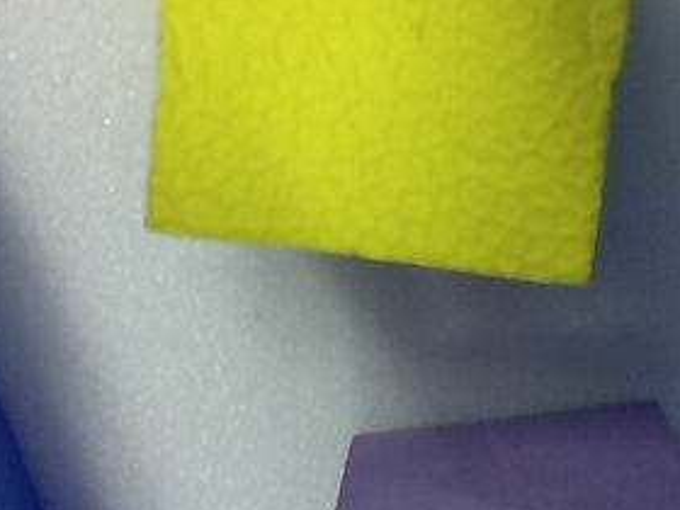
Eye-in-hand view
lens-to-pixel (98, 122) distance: 19.9 cm
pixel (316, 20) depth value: 13.1 cm
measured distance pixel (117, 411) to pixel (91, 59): 6.4 cm
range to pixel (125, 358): 21.1 cm
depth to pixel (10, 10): 19.6 cm
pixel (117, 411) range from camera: 21.4 cm
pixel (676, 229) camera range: 19.3 cm
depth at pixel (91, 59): 19.6 cm
